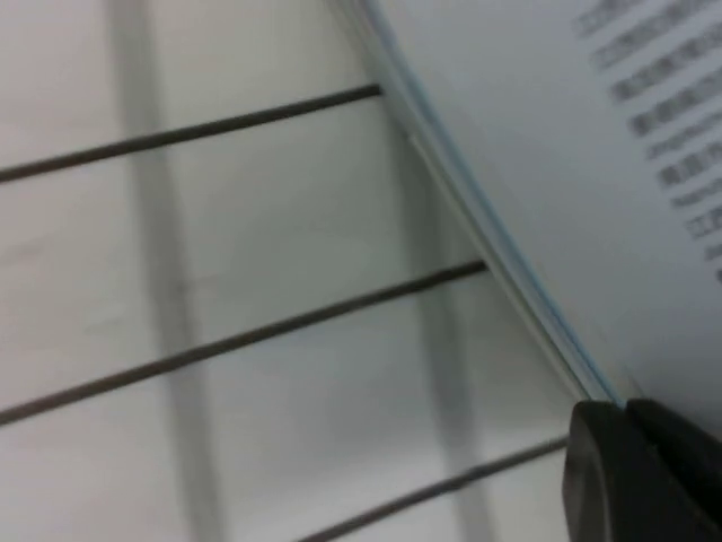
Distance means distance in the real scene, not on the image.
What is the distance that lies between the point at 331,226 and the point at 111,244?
4.9cm

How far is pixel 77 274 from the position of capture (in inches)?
5.83

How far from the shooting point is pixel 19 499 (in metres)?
0.142

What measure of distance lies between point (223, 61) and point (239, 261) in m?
0.047

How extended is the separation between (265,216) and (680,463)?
0.100 m

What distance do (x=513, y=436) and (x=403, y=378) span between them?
3.1cm

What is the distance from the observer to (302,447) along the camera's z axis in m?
0.155

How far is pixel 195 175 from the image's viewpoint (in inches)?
6.11

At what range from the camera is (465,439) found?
0.537ft

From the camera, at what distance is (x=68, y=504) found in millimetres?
144

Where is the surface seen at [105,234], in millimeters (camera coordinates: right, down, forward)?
(-55, -10, 150)

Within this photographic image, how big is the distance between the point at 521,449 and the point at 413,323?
1.60 inches

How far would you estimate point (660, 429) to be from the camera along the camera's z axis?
0.098 m

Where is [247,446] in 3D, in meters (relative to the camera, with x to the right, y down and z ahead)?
(-0.024, 0.037, 0.153)

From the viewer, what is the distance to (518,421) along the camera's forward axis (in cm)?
16.7

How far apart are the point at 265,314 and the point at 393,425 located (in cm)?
4.0

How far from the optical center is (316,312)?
0.158 meters

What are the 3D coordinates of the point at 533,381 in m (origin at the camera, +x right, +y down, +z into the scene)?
(0.043, 0.025, 0.168)
